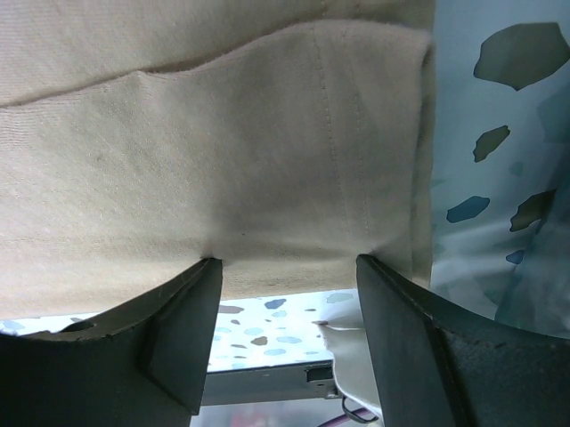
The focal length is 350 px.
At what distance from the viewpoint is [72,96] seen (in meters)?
0.091

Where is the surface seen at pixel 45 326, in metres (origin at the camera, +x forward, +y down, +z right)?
(0.217, 0.068, -0.154)

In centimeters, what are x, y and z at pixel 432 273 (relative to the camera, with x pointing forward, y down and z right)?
(16.4, 2.6, 6.6)

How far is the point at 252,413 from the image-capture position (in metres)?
0.433

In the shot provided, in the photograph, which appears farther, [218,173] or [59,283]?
[59,283]

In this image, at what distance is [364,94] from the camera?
8.6 cm

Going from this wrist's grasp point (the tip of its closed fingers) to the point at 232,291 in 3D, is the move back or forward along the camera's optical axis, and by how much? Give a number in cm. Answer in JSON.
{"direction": "forward", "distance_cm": 2.0}

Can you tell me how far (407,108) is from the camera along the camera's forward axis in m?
0.088

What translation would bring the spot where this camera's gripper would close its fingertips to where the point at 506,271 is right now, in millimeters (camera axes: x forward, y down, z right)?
(14, 7, 102)

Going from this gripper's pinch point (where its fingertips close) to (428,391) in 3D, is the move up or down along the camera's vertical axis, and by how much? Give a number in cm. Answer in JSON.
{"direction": "down", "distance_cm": 1.8}

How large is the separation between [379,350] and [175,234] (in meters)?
0.085

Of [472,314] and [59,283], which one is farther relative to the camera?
[59,283]

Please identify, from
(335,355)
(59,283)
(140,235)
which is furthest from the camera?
(335,355)

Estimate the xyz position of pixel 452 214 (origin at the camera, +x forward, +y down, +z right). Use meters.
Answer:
(0.127, -0.002, 0.059)

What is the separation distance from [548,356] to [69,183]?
13.1cm

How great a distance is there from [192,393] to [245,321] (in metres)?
0.107

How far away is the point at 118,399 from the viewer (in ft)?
0.209

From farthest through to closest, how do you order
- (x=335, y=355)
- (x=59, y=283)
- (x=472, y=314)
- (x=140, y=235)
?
(x=335, y=355) > (x=59, y=283) > (x=140, y=235) > (x=472, y=314)

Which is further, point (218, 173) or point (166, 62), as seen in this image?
point (218, 173)

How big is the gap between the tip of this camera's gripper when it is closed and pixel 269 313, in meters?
0.065

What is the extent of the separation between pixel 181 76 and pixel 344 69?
0.039 m

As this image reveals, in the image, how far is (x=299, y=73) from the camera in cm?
8.3

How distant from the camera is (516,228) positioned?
0.134m

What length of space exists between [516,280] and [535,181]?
6.9cm

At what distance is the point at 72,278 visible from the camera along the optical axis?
16.3cm

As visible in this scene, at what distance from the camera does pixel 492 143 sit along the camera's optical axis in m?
0.100

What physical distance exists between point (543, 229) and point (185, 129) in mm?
132
